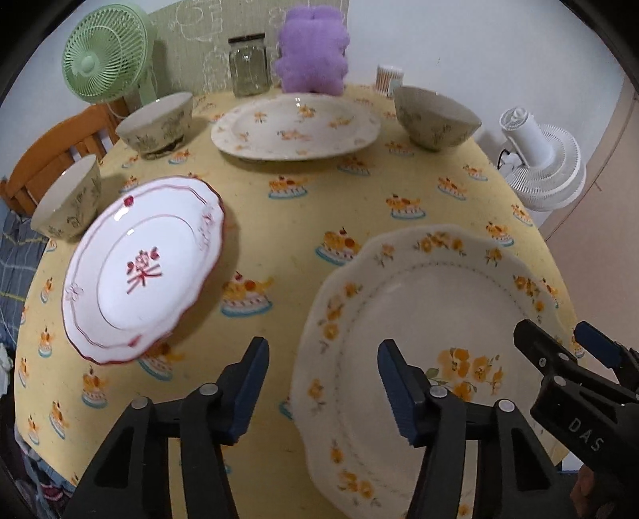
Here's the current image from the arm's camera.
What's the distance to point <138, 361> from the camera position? 139 millimetres
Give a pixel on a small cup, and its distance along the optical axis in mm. <388, 78>, 356 millimetres
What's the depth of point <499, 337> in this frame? 150 millimetres
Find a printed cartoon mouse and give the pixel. not found
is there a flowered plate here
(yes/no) yes
